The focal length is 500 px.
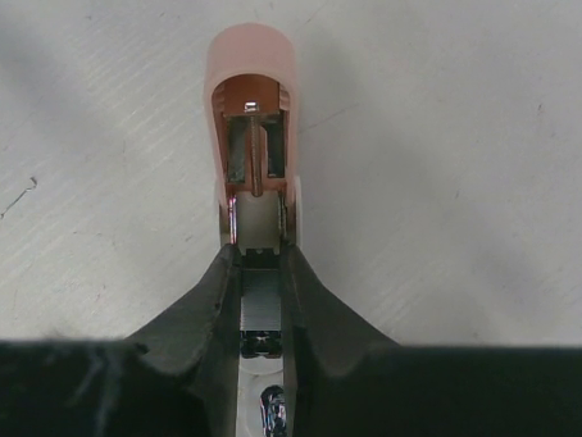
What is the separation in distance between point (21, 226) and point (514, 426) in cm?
18.0

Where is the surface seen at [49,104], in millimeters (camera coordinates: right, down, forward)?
(-87, -41, 174)

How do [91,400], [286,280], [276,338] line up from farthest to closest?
[276,338], [286,280], [91,400]

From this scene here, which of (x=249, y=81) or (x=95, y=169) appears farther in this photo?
(x=95, y=169)

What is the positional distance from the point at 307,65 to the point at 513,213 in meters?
0.089

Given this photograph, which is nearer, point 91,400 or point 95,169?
point 91,400

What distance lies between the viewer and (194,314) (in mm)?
91

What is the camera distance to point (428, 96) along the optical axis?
176 millimetres

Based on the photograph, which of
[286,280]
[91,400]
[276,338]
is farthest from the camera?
[276,338]

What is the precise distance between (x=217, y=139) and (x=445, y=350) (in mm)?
97

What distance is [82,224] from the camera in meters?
0.174

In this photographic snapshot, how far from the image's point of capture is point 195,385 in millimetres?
43

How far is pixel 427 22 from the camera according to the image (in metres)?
0.176

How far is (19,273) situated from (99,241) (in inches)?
1.22

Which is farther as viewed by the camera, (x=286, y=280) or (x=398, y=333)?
(x=398, y=333)

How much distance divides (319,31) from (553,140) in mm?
91

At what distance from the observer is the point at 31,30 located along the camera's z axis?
0.173 metres

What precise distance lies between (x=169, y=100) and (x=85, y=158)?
0.037 m

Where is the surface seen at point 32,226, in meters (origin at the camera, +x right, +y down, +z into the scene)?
(-0.092, 0.003, 0.173)

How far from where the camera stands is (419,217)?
177 millimetres

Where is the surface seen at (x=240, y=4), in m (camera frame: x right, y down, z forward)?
(-0.018, -0.077, 0.175)

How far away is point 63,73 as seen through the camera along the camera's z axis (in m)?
0.174

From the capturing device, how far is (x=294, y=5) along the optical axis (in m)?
0.175
